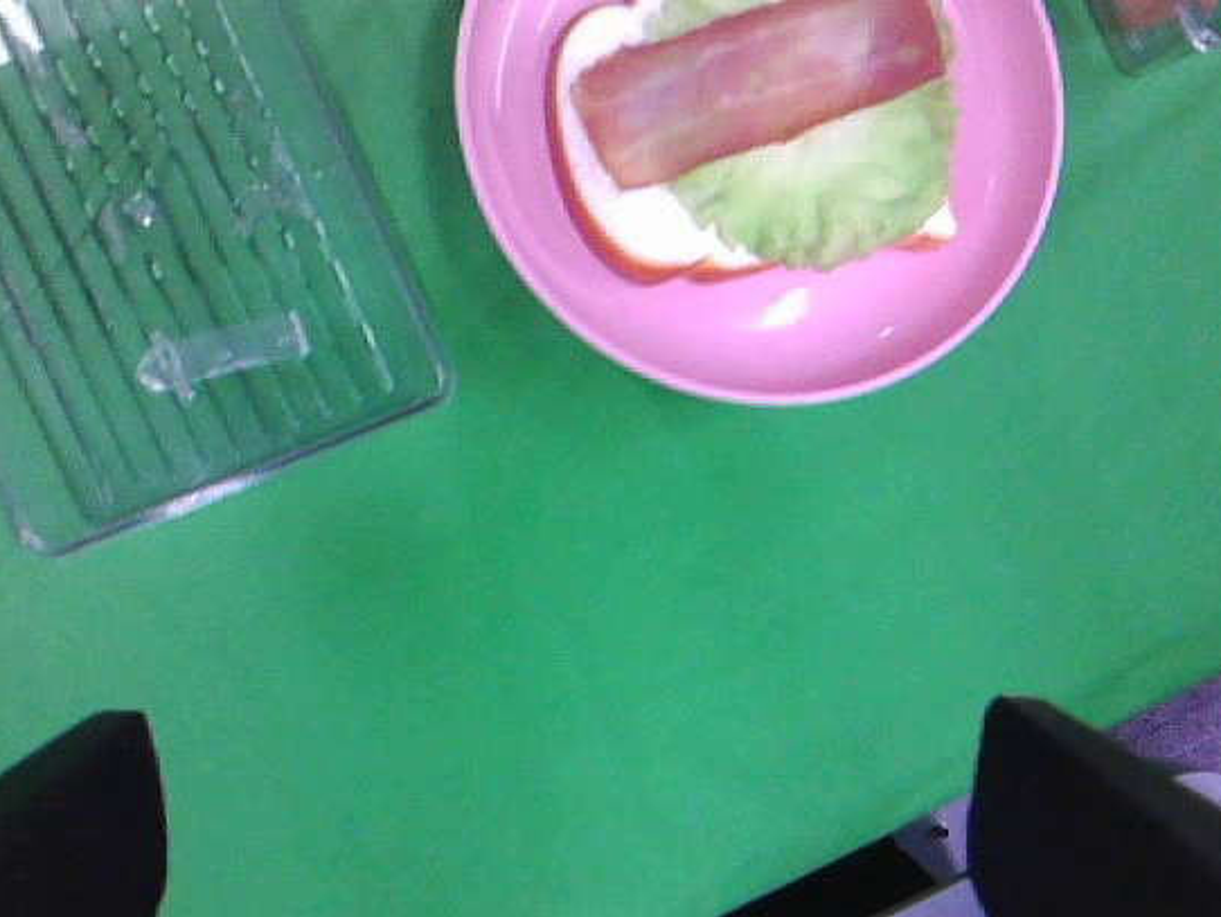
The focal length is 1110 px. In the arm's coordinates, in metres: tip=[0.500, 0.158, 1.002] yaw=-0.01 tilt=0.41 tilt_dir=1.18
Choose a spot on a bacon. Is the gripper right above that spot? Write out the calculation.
Bacon: at (767, 73)
Going straight down, the gripper lands at: (428, 591)
Error right in the picture: about 0.109 m
Error up in the picture: about 0.176 m
Picture right, in the arm's axes = (cos(yaw), sin(yaw)) = (cos(-0.01), sin(-0.01)) = (1.000, -0.010)
Picture up, in the arm's axes = (-sin(yaw), cos(yaw)) = (0.010, 1.000)
Move = error right * picture right + error up * picture up = 0.109 * (1.000, -0.010) + 0.176 * (0.010, 1.000) = (0.111, 0.175) m
Goal = tip + move = (0.500, 0.158) + (0.111, 0.175) = (0.611, 0.333) m
Length of the move = sqrt(0.111^2 + 0.175^2) = 0.207 m
Lined up (within 0.02 m)? 0.207 >= 0.02, so no
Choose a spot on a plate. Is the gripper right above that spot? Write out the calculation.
Plate: at (773, 336)
Going straight down, the gripper lands at: (428, 591)
Error right in the picture: about 0.121 m
Error up in the picture: about 0.092 m
Picture right, in the arm's axes = (cos(yaw), sin(yaw)) = (cos(-0.01), sin(-0.01)) = (1.000, -0.010)
Picture up, in the arm's axes = (-sin(yaw), cos(yaw)) = (0.010, 1.000)
Move = error right * picture right + error up * picture up = 0.121 * (1.000, -0.010) + 0.092 * (0.010, 1.000) = (0.122, 0.091) m
Goal = tip + move = (0.500, 0.158) + (0.122, 0.091) = (0.622, 0.249) m
Length of the move = sqrt(0.122^2 + 0.091^2) = 0.152 m
Lined up (within 0.02 m)? 0.152 >= 0.02, so no
